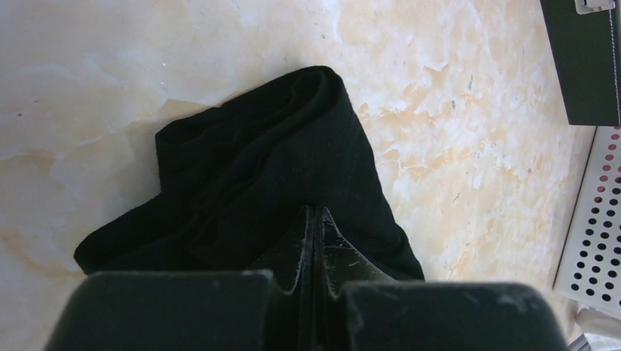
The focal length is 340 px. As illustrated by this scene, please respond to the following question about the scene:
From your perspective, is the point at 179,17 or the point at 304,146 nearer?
the point at 179,17

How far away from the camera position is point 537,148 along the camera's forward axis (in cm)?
33.3

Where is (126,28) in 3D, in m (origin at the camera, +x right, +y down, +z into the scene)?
(-0.057, -0.045, 0.102)

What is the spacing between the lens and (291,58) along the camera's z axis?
14.1cm

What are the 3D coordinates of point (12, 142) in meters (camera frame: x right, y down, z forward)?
(-0.081, -0.009, 0.091)

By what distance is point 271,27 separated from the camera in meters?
0.13

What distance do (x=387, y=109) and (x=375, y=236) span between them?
6.9 centimetres

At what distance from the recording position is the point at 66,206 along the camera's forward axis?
0.330 ft

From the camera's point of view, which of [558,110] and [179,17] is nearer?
[179,17]

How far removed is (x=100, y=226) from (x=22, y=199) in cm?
2.1

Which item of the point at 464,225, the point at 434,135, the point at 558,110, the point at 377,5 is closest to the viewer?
the point at 377,5

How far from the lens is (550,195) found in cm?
38.2

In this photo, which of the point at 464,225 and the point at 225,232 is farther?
the point at 464,225

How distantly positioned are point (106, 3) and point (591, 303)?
559 millimetres

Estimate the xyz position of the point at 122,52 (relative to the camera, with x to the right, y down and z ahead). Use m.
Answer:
(-0.058, -0.038, 0.103)

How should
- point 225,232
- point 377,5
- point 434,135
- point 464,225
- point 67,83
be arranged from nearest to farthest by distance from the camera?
point 67,83, point 225,232, point 377,5, point 434,135, point 464,225

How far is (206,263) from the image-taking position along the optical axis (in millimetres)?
126

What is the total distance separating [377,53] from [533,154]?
0.810 feet

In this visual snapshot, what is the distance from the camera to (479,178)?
0.26m

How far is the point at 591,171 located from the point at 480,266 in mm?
295

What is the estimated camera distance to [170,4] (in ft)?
0.36

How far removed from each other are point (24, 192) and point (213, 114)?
6.0 cm

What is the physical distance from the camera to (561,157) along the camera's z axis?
0.39 metres
